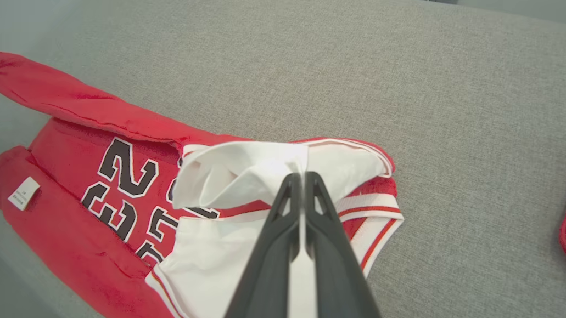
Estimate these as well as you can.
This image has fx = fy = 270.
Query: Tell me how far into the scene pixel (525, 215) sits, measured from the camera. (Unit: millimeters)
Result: About 189 millimeters.
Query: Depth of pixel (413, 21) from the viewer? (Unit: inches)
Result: The depth is 12.0 inches.
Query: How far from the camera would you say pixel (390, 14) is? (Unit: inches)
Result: I'd say 12.5 inches.
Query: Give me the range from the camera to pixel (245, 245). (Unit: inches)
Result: Pixel (245, 245) sits about 8.1 inches away.
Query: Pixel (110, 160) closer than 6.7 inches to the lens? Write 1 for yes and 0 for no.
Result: 0
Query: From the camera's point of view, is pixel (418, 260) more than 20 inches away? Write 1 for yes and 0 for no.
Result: 0
